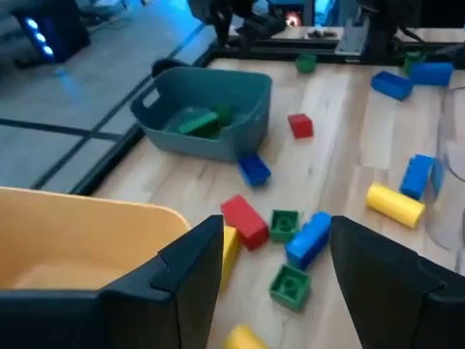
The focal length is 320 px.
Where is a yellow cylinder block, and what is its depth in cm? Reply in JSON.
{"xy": [386, 200], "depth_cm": 36.4}
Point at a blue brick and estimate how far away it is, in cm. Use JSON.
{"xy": [310, 240], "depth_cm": 33.2}
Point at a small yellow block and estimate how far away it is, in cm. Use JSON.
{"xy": [231, 234], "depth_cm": 35.3}
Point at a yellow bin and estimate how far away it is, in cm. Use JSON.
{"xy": [69, 270], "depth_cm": 37.2}
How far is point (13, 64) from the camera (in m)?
3.495
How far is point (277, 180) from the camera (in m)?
0.445
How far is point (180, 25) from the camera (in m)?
3.682
